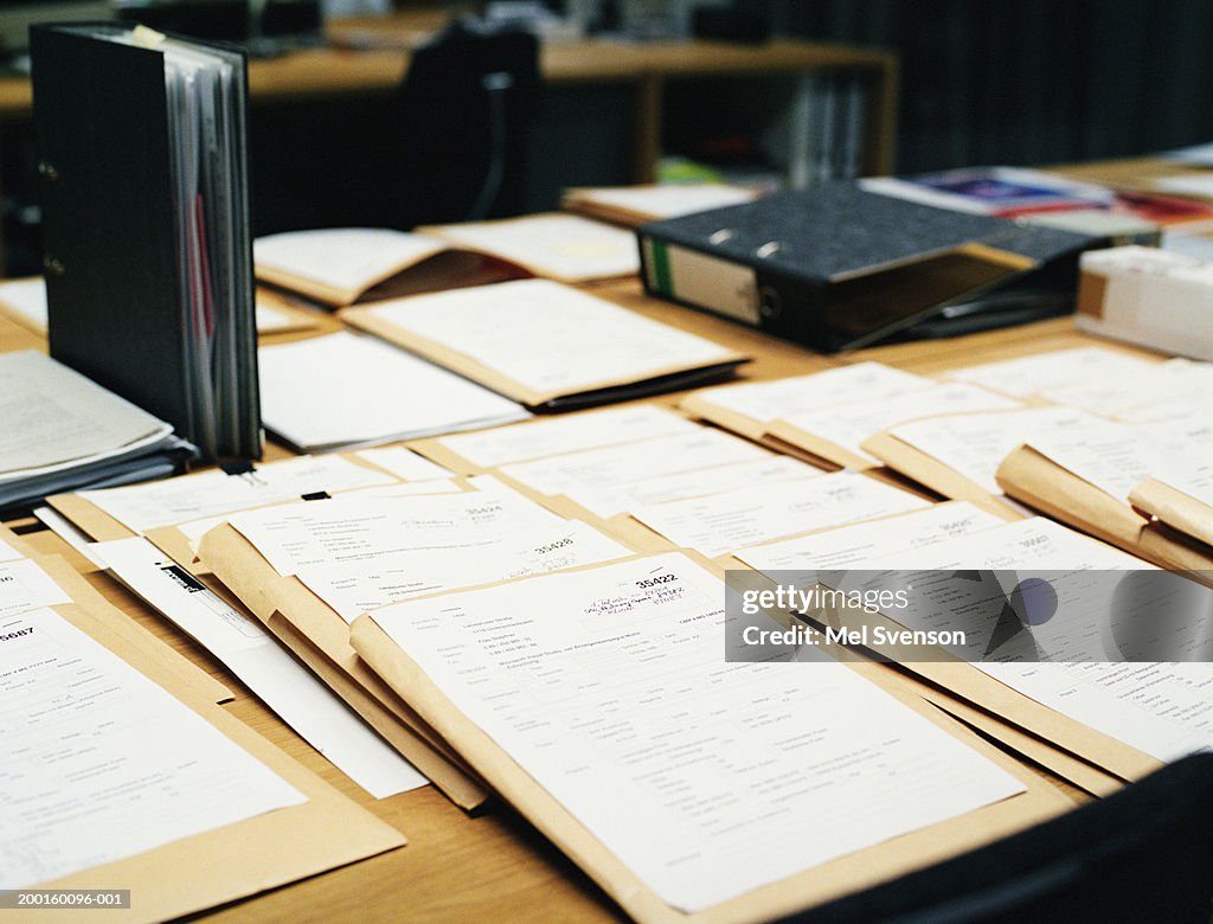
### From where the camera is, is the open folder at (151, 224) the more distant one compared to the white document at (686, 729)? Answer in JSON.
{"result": true}

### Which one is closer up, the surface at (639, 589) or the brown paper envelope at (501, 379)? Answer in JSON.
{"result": "surface at (639, 589)"}

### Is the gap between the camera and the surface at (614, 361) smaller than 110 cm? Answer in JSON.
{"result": false}

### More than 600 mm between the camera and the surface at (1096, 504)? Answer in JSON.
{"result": true}

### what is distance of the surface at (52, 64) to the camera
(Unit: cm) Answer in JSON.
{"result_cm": 158.6}

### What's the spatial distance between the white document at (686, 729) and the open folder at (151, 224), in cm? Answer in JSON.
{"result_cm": 58.5}

